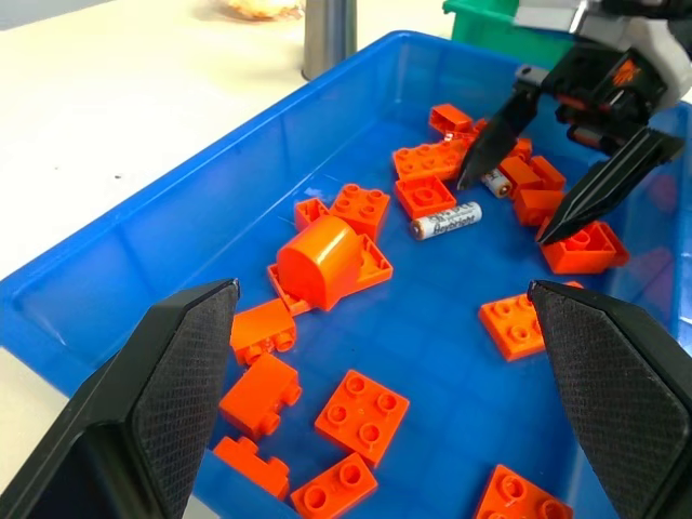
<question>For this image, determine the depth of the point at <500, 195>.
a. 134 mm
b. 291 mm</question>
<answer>b.</answer>
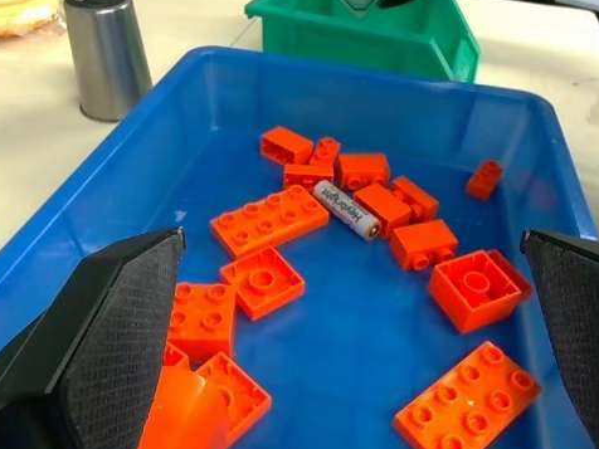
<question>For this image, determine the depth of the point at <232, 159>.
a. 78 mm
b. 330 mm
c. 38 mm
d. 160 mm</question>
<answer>b.</answer>
